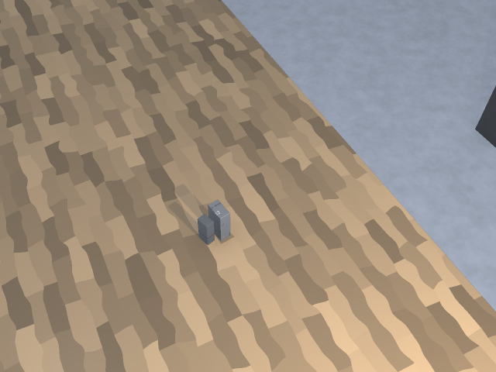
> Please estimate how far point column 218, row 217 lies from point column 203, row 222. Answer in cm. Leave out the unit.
2.6
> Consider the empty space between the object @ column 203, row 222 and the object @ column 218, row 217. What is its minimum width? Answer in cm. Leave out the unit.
0.7
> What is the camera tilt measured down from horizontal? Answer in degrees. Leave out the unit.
50
